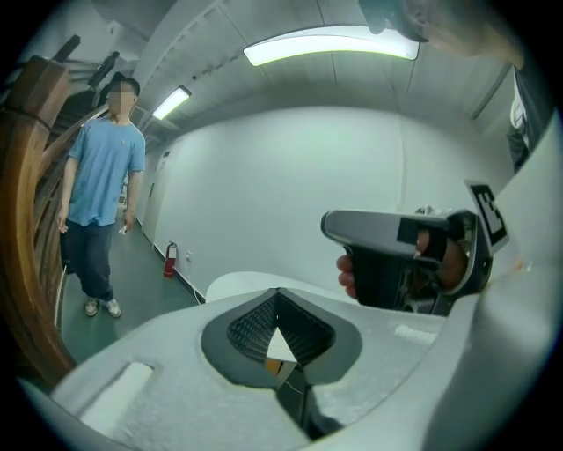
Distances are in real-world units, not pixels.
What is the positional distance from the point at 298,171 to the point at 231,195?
0.661 m

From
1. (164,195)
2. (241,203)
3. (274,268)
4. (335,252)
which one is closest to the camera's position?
(335,252)

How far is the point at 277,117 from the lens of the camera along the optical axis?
111.6cm

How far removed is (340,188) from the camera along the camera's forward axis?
0.833 meters

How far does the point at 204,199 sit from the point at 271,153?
896 mm

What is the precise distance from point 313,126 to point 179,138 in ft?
8.720

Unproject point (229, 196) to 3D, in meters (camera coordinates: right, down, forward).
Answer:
(-0.494, -0.273, 1.217)

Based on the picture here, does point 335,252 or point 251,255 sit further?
point 251,255

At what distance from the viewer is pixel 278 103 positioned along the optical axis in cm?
114.2

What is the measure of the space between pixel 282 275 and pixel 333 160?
91.3 cm

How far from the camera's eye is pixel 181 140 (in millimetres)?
1933

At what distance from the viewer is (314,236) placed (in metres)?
0.871

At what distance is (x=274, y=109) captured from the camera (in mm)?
1150

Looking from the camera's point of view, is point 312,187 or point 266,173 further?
point 266,173

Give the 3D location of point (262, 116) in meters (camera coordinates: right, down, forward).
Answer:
(-0.193, -1.177, 1.196)

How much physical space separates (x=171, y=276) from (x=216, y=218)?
1.140 metres

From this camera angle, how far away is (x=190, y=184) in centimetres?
153.8

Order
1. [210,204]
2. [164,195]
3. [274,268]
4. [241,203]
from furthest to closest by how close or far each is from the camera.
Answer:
[164,195] → [210,204] → [241,203] → [274,268]

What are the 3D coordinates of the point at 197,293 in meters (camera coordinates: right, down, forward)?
(-0.936, 0.777, 1.257)

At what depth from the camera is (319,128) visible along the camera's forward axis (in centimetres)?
93.4

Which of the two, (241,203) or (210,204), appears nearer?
(241,203)

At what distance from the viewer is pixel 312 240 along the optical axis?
87.3cm

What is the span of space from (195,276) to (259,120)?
6.147ft
